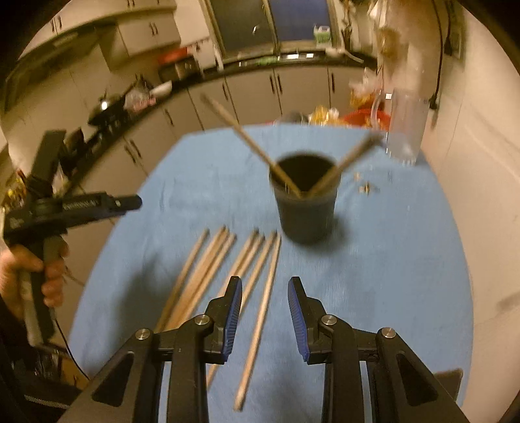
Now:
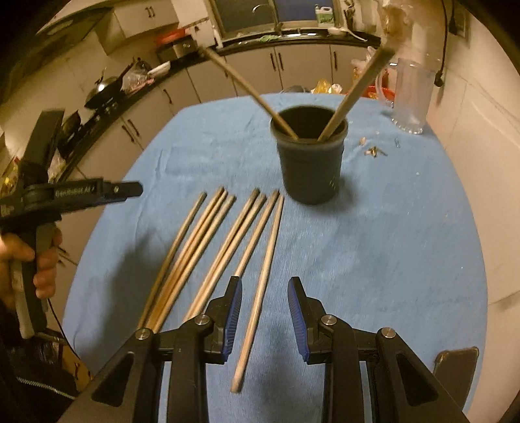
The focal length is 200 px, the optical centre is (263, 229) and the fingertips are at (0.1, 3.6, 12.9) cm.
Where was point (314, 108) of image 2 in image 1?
[310, 157]
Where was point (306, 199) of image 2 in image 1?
[301, 239]
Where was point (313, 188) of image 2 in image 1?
[307, 231]
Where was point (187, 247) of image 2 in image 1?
[191, 281]
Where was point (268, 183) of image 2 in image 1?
[266, 222]
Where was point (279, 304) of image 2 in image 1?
[277, 336]
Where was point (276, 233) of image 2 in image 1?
[274, 272]
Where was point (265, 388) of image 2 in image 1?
[265, 406]
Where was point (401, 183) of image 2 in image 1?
[392, 219]
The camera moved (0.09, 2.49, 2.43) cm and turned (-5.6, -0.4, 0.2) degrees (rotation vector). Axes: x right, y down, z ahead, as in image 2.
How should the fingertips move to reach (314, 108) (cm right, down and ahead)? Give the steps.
In image 1: (310, 157)
Lens distortion: too large to triangulate
Estimated depth ≈ 19.4 cm
Right of the camera ≈ 5.9 cm
Down from the camera ≈ -14.0 cm
Offset = (right, down, depth) − fingertips = (5.9, -14.0, 19.4) − (0.1, 3.6, 12.9) = (5.8, -17.6, 6.5) cm
Between the fingers? no
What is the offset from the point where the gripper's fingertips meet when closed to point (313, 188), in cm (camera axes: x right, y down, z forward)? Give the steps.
In image 1: (307, 231)
Lens distortion: too large to triangulate
Estimated depth ≈ 21.8 cm
Right of the camera ≈ 5.7 cm
Down from the camera ≈ -4.7 cm
Offset = (right, down, depth) − fingertips = (5.7, -4.7, 21.8) − (0.1, 3.6, 12.9) = (5.6, -8.3, 8.9) cm
Between the fingers? no
